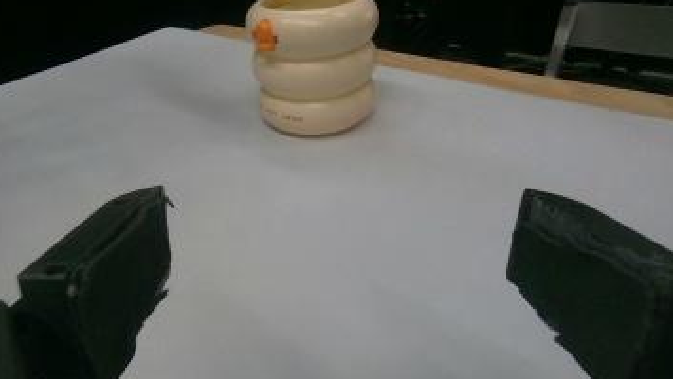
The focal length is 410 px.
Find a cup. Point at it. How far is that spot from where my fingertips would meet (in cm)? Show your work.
Where the fingertips would meet: pixel (329, 211), depth ≈ 11.2 cm
Cup: pixel (309, 23), depth ≈ 28.5 cm
Forward = object depth - fingertip depth = 28.5 - 11.2 = 17.3 cm
Right of the fingertips ≈ 0.0 cm
Down from the fingertips ≈ -12.0 cm
Total distance = sqrt(forward^2 + right^2 + down^2) = sqrt(17.3^2 + 0.0^2 + (-12.0)^2) = 21.1 cm
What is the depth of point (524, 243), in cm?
8.5
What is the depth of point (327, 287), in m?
0.216
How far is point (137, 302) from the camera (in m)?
0.076
